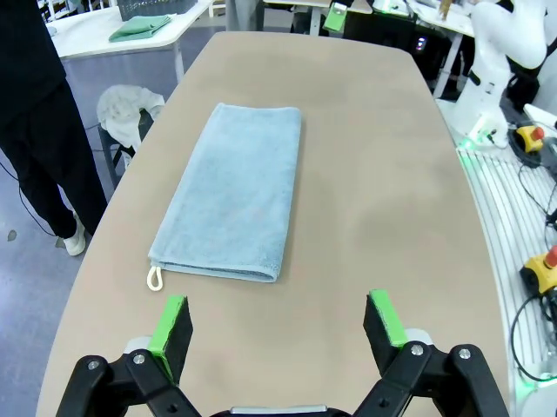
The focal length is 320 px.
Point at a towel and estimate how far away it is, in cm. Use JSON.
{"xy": [223, 228], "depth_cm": 42.8}
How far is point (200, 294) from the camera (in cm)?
37.1
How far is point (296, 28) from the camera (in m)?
2.151
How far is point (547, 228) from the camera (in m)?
0.624
